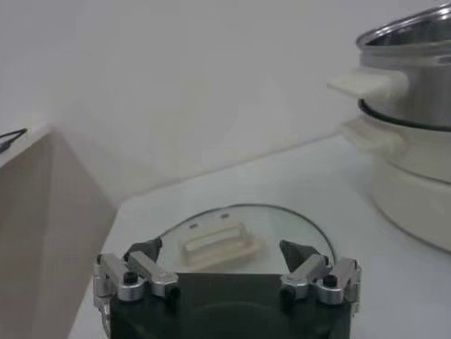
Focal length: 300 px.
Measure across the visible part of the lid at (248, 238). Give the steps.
Actual size ≈ 25.5 cm
Endpoints: (161, 237), (328, 240)
Size in pixels = √((328 − 161)² + (240 − 237)²) = 167 px
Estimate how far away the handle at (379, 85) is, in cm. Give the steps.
Actual size ≈ 7.7 cm
Endpoints: (332, 79), (408, 89)
Size in pixels = √((408 − 332)² + (89 − 79)²) = 77 px
Depth = focal length × actual size / size in pixels = 300 × 7.7 / 77 = 30.0 cm
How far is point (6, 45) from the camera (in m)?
0.556
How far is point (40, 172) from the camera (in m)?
0.656
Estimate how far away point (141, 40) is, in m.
0.560
